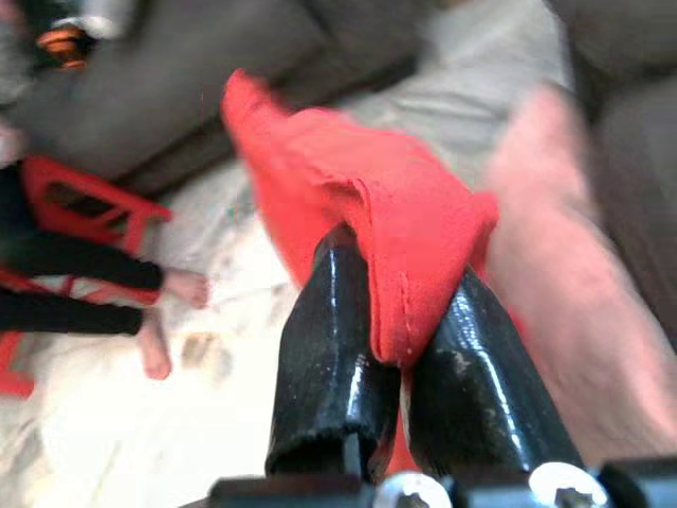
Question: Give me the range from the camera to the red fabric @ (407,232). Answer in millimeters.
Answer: It's roughly 61 mm from the lens.

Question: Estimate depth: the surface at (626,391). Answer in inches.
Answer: Maybe 14.2 in.

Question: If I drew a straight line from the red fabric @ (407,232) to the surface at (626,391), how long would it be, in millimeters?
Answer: I get 400 mm.

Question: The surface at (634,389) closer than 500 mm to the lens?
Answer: yep

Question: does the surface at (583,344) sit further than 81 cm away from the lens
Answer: nope

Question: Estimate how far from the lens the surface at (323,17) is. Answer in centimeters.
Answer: Maybe 87.7 cm.

